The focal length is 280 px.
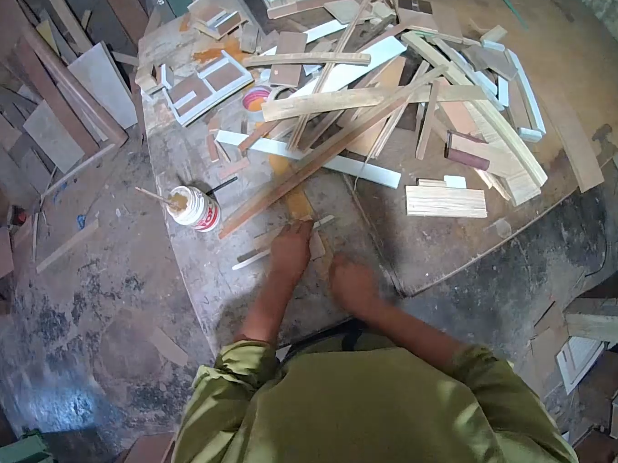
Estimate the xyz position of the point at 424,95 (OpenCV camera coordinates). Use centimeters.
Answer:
(25.8, -31.0, 54.1)

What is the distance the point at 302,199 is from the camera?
0.627 meters

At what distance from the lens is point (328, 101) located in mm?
538

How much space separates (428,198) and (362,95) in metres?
0.258

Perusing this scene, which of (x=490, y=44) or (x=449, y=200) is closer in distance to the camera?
(x=449, y=200)

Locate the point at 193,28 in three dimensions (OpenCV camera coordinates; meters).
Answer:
(-0.431, -0.752, 0.770)

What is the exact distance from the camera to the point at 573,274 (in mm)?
1319

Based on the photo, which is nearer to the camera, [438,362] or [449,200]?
[438,362]

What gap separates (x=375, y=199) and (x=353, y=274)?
0.554 feet

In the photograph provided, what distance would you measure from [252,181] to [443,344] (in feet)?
1.693

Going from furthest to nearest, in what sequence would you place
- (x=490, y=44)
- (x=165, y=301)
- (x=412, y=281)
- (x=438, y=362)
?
(x=165, y=301) → (x=490, y=44) → (x=412, y=281) → (x=438, y=362)

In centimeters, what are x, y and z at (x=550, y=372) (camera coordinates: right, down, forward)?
(168.2, 98.1, 120.8)

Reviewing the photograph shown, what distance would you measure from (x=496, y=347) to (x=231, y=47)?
6.411 feet

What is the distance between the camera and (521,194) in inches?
20.42

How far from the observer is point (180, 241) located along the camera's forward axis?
630mm

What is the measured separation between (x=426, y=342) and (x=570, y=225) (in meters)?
2.070

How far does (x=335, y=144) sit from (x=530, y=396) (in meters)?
0.550

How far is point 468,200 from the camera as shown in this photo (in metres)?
0.532

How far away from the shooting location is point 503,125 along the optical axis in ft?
1.748

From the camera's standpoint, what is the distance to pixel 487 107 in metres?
0.543

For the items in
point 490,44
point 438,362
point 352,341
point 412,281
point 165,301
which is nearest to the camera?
point 438,362

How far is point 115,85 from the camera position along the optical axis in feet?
4.742
